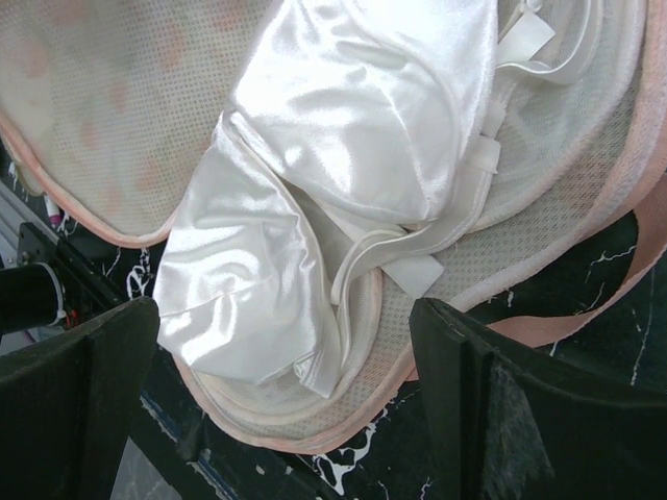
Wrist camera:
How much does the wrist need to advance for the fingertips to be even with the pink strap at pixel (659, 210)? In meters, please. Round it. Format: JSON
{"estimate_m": 0.03}

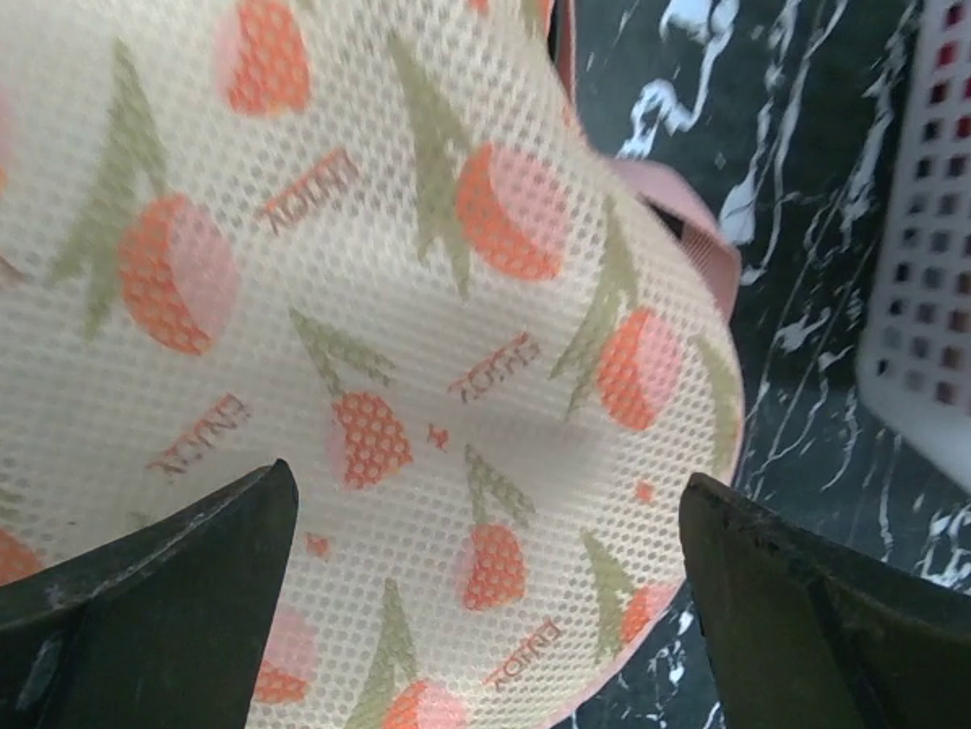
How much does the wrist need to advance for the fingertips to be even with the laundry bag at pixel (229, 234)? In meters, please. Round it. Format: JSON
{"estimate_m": 0.02}

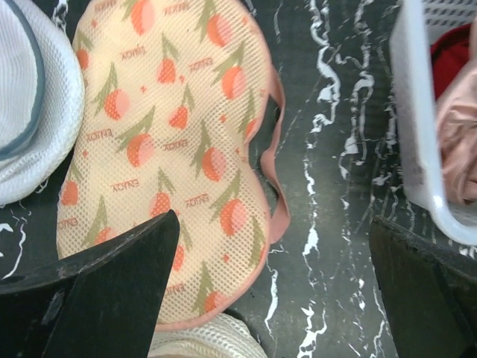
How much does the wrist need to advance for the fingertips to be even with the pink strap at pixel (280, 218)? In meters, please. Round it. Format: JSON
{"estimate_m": 0.10}

